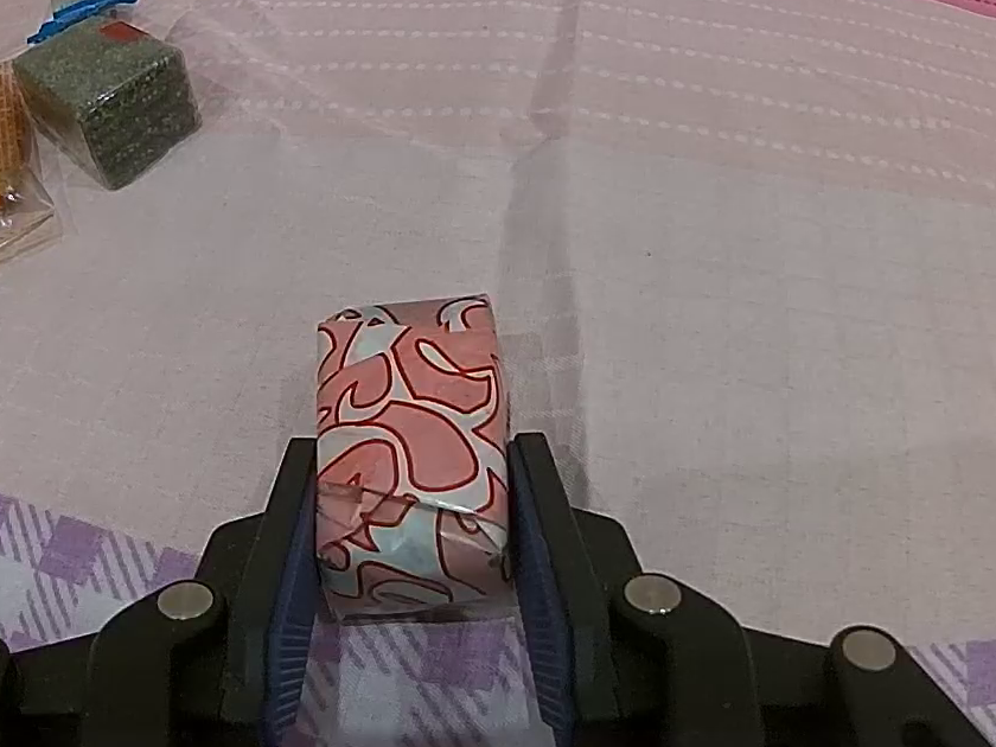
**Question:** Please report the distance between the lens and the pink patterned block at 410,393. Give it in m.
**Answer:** About 0.110 m from the camera.

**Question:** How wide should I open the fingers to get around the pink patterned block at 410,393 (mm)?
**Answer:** That'd be about 27 mm.

